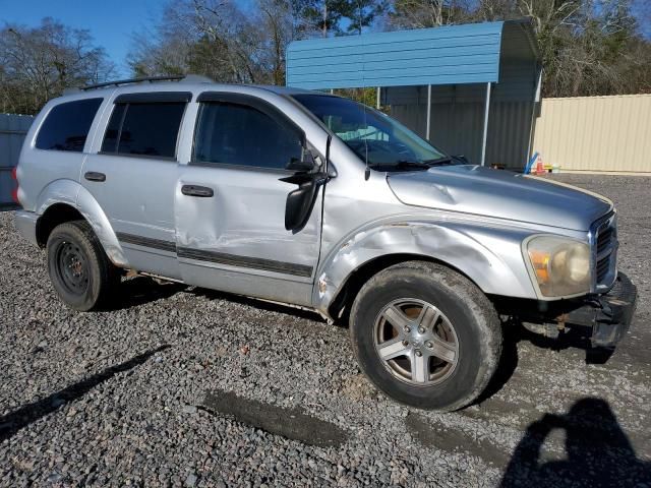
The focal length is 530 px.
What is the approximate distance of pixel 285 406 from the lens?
3.19 metres

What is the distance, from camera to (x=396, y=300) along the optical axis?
122 inches

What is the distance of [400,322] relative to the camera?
3119mm

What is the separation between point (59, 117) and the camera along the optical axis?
4.85 metres

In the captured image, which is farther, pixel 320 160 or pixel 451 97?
pixel 451 97

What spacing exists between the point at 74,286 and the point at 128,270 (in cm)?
61

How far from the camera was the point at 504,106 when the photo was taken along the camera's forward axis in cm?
1984

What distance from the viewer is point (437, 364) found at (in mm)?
3158

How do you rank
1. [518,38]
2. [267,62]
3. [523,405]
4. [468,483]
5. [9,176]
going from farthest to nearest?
1. [267,62]
2. [518,38]
3. [9,176]
4. [523,405]
5. [468,483]

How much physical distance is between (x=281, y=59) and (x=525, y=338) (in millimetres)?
31867

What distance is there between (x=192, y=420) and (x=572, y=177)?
17.6 m

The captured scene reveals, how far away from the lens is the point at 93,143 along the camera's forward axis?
4473 mm

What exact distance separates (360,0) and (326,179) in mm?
25202

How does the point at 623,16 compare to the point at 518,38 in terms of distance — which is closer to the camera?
the point at 518,38

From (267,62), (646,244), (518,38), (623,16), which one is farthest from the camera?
(267,62)

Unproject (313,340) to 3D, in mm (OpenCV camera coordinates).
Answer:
(-93, 762, 4172)

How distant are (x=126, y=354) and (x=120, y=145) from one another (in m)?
1.70

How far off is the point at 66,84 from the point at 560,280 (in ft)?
136

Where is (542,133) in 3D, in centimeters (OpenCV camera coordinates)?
(805, -409, 1950)

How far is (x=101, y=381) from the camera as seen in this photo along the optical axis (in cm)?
346

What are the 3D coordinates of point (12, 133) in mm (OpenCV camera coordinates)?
(-6907, -2437, 11617)

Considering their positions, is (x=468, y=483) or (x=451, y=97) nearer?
(x=468, y=483)

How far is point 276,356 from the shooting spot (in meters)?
3.87
